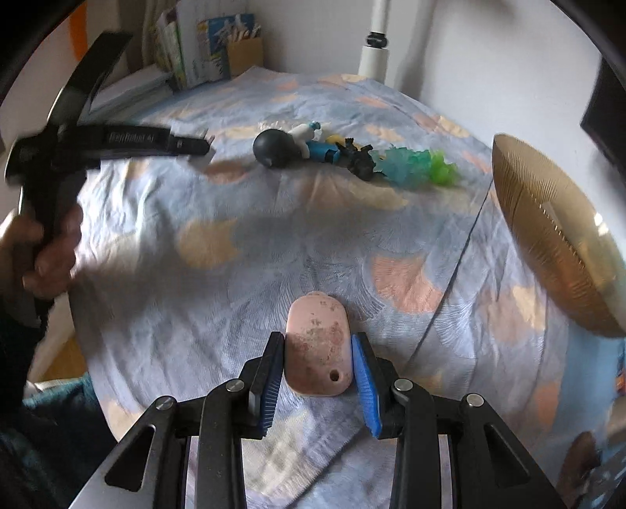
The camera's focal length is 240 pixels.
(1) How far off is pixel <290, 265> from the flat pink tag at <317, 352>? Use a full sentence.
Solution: Measured in 3D, the distance from the flat pink tag at <317, 352> to pixel <290, 265> is 6.4 cm.
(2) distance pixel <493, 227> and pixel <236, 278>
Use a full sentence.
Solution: The estimated distance from pixel <236, 278> to pixel <493, 227> is 23.8 cm.
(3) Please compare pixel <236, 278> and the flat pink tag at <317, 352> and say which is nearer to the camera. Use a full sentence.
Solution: Pixel <236, 278> and the flat pink tag at <317, 352> differ in depth, and the closer of them is the flat pink tag at <317, 352>.
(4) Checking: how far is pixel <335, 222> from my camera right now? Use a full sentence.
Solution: The camera sees pixel <335, 222> at a depth of 17.6 cm.
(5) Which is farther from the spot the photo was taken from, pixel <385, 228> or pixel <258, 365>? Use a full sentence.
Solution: Depth comparison of pixel <385, 228> and pixel <258, 365>: the farther is pixel <385, 228>.
